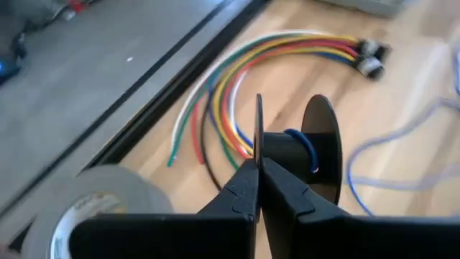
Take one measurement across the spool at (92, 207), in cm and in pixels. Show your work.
Physical span ≈ 13.2 cm
Opposite edges: (25, 239), (146, 182)
Span in the image = sqrt((146 - 25)^2 + (239 - 182)^2) = 134 px
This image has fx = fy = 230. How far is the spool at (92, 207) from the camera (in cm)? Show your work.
Depth = focal length * physical span / span in the image = 230 * 13.2 / 134 = 22.7 cm
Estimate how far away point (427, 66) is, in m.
0.297
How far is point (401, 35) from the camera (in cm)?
33.2
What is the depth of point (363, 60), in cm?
30.5
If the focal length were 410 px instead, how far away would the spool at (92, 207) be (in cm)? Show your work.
Depth = focal length * physical span / span in the image = 410 * 13.2 / 134 = 40.4 cm
